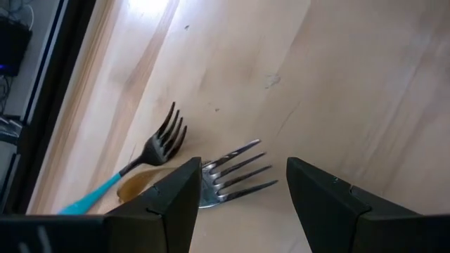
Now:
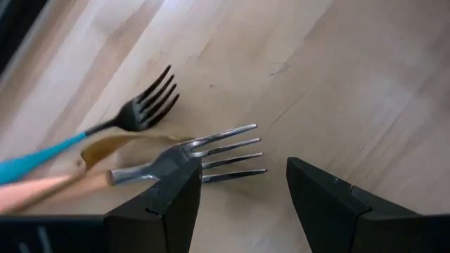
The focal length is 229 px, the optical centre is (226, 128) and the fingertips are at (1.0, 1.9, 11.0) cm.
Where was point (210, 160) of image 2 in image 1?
[226, 179]
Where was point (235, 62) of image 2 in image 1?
[232, 84]
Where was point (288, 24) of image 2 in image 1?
[273, 37]
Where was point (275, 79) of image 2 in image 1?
[270, 91]
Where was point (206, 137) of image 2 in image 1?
[219, 158]
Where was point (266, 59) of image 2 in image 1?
[259, 74]
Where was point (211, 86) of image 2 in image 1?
[216, 110]
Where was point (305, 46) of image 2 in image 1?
[293, 53]
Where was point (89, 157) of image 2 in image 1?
[125, 193]
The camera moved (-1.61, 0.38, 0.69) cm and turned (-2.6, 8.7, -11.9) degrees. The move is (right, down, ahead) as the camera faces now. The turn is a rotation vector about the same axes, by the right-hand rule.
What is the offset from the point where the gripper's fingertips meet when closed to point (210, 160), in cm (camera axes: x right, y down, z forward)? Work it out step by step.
In image 1: (226, 179)
Lens distortion: small
Corrected for the turn = (226, 179) rotated by (2.6, -8.7, 11.9) degrees = (182, 164)
Shift in x = 182 - 210 = -28 px
Pixels from centre = 182 - 226 = -44 px
Depth = (focal length * move right - pixels from centre * move ahead) / shift = (229 * (-1.61) - (-44) * 0.69) / (-28) = (-368.69 - (-30.36)) / (-28) = -338.33 / (-28) = 12.1 cm
Right of the camera = (x - centre x) * depth / focal length = (210 - 226) * 12.1 / 229 = -0.8 cm
Down from the camera = (y - centre y) * depth / focal length = (160 - 128) * 12.1 / 229 = 1.7 cm
From the fingertips = (right, down, depth) - fingertips = (-0.8, 1.7, 12.1) - (1.0, 1.9, 11.0) = (-1.8, -0.2, 1.1) cm
Would closing now pinch that exact spot? maybe
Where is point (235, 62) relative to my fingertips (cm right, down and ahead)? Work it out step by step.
In image 1: (232, 84)
Lens distortion: small
Corrected for the turn = (232, 84) rotated by (2.6, -8.7, 11.9) degrees = (207, 72)
Shift in x = 207 - 235 = -28 px
Pixels from centre = 207 - 226 = -19 px
Depth = (focal length * move right - pixels from centre * move ahead) / shift = (229 * (-1.61) - (-19) * 0.69) / (-28) = (-368.69 - (-13.11)) / (-28) = -355.58 / (-28) = 12.7 cm
Right of the camera = (x - centre x) * depth / focal length = (235 - 226) * 12.7 / 229 = 0.5 cm
Down from the camera = (y - centre y) * depth / focal length = (62 - 128) * 12.7 / 229 = -3.7 cm
From the fingertips = (right, down, depth) - fingertips = (0.5, -3.7, 12.7) - (1.0, 1.9, 11.0) = (-0.5, -5.6, 1.7) cm
Would closing now pinch that exact spot? no
